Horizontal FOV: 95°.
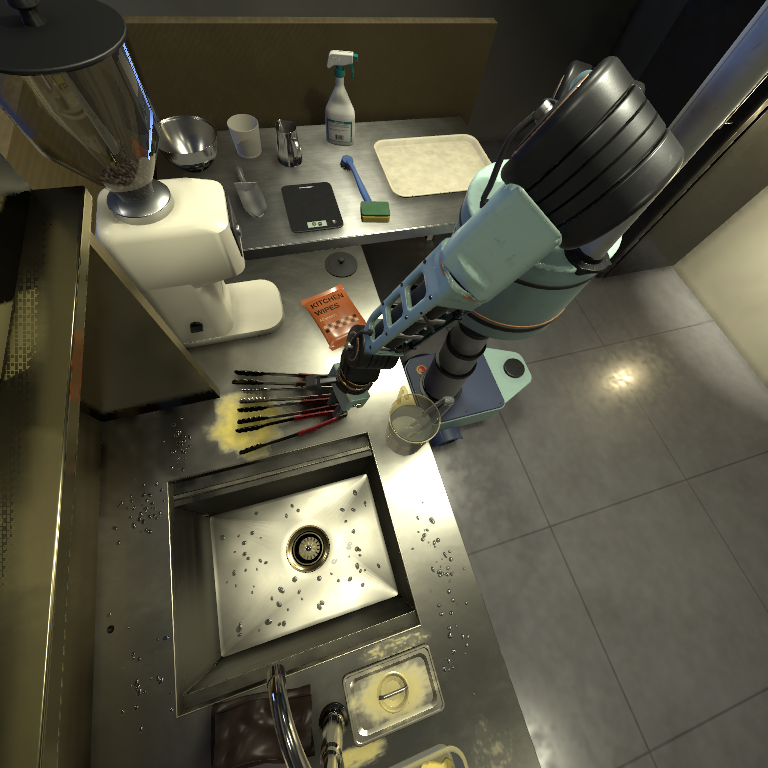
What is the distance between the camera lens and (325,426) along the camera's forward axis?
0.85 metres

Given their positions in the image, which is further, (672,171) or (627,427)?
(627,427)

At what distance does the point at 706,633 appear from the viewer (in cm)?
146.3

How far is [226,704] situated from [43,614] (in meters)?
0.54

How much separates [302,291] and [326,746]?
3.162 ft

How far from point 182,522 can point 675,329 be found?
8.968 feet

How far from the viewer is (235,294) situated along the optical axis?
95.3cm

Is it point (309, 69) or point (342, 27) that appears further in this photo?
point (309, 69)

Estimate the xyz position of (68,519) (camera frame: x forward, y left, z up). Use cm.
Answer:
(28.3, 25.7, -11.0)

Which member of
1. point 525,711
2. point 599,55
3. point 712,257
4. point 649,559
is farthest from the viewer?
point 599,55

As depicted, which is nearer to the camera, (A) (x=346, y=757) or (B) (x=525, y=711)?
(A) (x=346, y=757)

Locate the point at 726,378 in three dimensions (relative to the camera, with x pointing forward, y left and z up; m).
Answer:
(2.039, -2.013, 0.032)

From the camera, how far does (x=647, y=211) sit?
182.6 centimetres

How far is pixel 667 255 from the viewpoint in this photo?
220.1cm

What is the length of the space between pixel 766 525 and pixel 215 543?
2.45 meters

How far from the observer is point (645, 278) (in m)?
2.32

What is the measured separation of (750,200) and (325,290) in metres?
2.50

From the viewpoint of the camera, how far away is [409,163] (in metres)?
1.31

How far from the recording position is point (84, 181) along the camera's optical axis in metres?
1.01

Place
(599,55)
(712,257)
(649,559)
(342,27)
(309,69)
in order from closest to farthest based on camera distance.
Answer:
(342,27)
(309,69)
(649,559)
(712,257)
(599,55)

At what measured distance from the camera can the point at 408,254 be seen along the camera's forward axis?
1.93m

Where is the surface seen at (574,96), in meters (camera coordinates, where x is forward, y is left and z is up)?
(0.245, -0.135, 0.203)

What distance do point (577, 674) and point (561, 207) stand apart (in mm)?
1778
